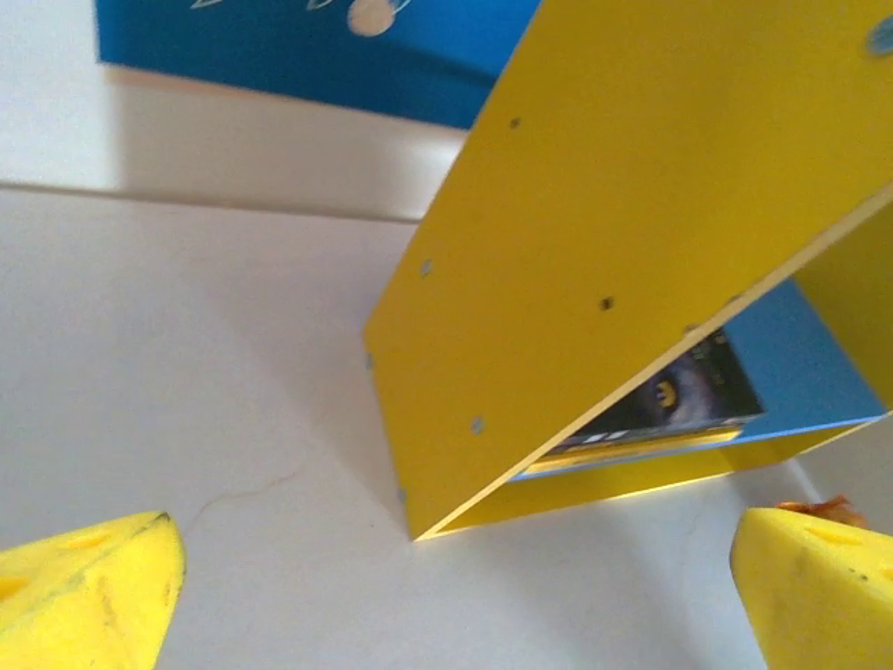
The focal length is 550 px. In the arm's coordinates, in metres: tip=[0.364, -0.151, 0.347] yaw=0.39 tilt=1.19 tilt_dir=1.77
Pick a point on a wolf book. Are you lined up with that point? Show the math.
Wolf book: at (671, 399)
Going straight down, the gripper lands: below the picture
Offset right in the picture ≈ 0.226 m
Offset up in the picture ≈ 0.170 m
Picture right, in the arm's axes = (cos(yaw), sin(yaw)) = (cos(0.39), sin(0.39)) = (0.925, 0.380)
Picture up, in the arm's axes = (-sin(yaw), cos(yaw)) = (-0.380, 0.925)
Move = offset right × picture right + offset up × picture up = 0.226 × (0.925, 0.380) + 0.170 × (-0.380, 0.925) = (0.144, 0.243) m
New position = tip + move = (0.364, -0.151) + (0.144, 0.243) = (0.508, 0.092) m
Length of the move = √(0.144² + 0.243²) = 0.282 m
Lined up (within 0.02 m)? 0.282 ≥ 0.02, so no
